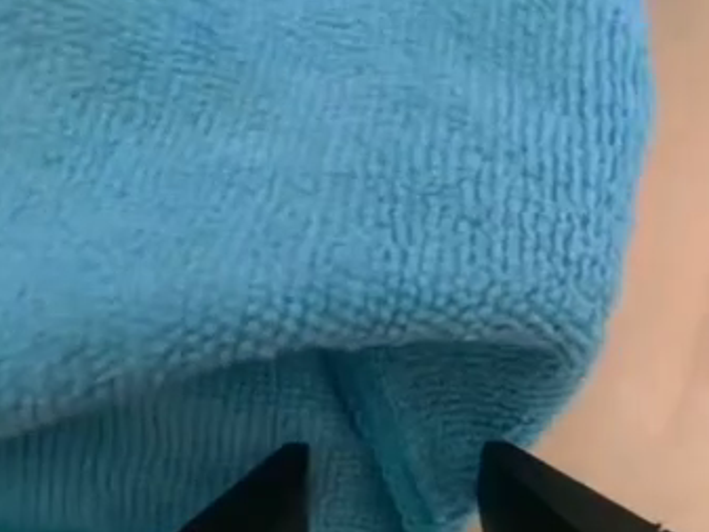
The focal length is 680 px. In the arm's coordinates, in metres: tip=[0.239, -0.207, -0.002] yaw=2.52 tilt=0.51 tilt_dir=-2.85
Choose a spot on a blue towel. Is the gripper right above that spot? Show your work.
Blue towel: pixel (129, 211)
Going straight down, the gripper lands at: (384, 480)
Error right in the picture ≈ -0.041 m
Error up in the picture ≈ 0.037 m
Picture right, in the arm's axes = (cos(yaw), sin(yaw)) = (cos(2.52), sin(2.52)) = (-0.813, 0.582)
Picture up, in the arm's axes = (-sin(yaw), cos(yaw)) = (-0.582, -0.813)
Move = error right × picture right + error up × picture up = -0.041 × (-0.813, 0.582) + 0.037 × (-0.582, -0.813) = (0.012, -0.054) m
Target = tip + move = (0.239, -0.207) + (0.012, -0.054) = (0.251, -0.261) m
Length of the move = √(0.012² + (-0.054)²) = 0.055 m
Lined up (within 0.02 m)? 0.055 ≥ 0.02, so no
